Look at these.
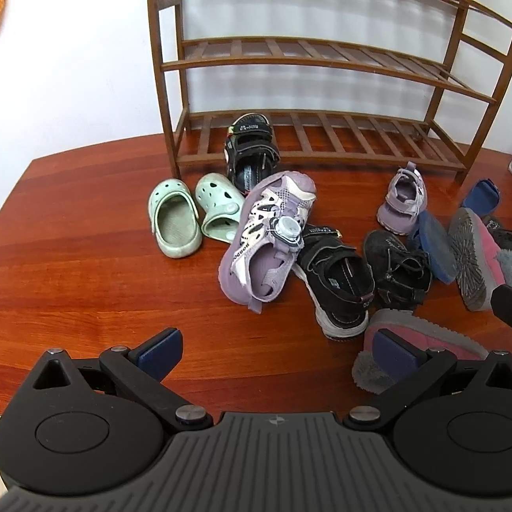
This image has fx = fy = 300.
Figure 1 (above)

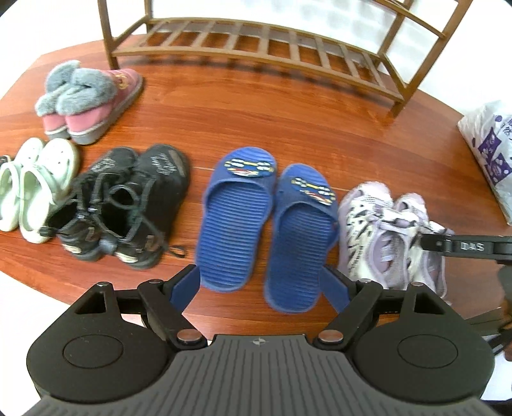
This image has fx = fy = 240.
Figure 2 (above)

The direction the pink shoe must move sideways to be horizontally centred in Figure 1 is left.
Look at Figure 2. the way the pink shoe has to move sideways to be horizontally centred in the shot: right.
